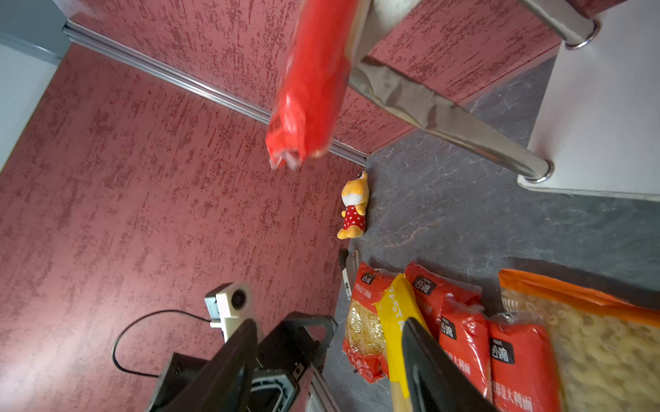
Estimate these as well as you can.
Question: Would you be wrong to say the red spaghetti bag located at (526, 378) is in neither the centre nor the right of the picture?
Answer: yes

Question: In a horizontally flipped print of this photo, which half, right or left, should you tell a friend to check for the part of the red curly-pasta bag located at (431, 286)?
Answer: left

